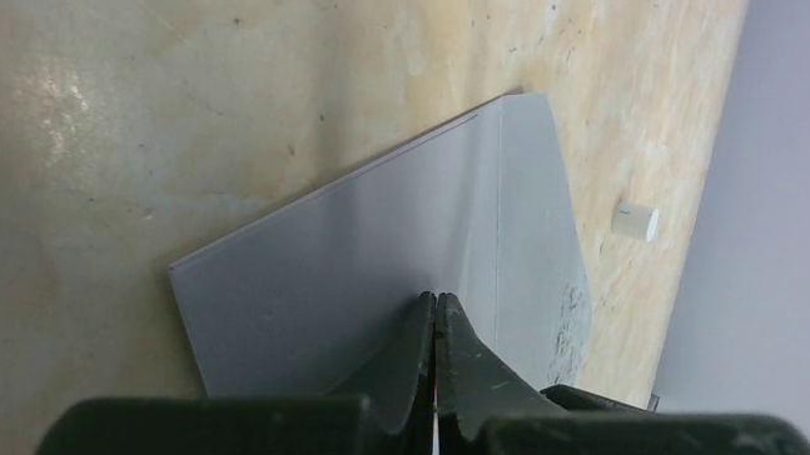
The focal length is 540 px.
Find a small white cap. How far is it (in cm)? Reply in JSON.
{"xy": [635, 221], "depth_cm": 30.4}
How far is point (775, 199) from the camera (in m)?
0.622
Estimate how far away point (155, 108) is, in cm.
7.8
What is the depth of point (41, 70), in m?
0.065
